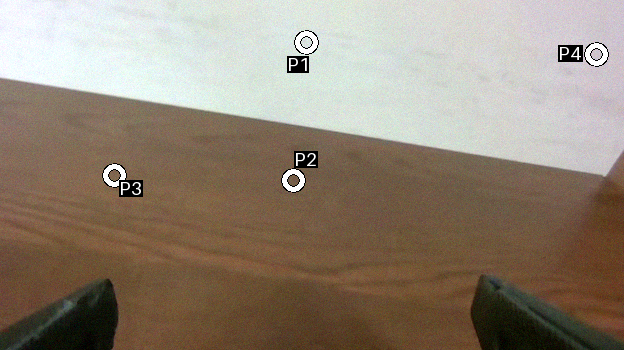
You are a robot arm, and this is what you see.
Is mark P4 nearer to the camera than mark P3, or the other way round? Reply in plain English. Between mark P3 and mark P4, the lens is nearest to mark P3.
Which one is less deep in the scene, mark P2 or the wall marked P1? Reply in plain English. Of mark P2 and the wall marked P1, the camera is closer to mark P2.
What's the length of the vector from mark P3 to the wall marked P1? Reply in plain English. Mark P3 and the wall marked P1 are 32.0 centimeters apart.
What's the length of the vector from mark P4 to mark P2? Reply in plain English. The actual distance between mark P4 and mark P2 is close to 48.6 centimeters.
